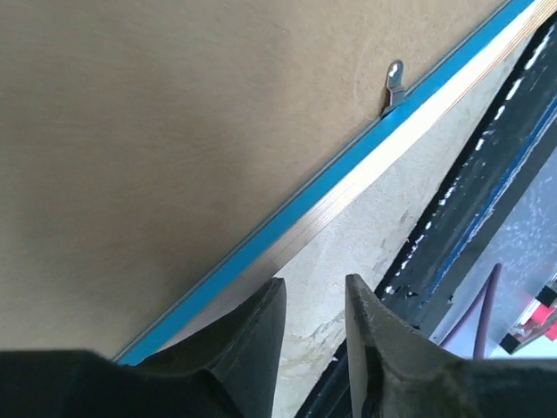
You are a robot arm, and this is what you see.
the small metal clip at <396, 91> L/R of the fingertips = Right
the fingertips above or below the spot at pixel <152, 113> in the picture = Below
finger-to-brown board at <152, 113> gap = 0.082 meters
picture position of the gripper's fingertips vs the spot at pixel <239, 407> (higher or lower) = Higher
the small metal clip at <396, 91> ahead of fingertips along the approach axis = 0.060 meters
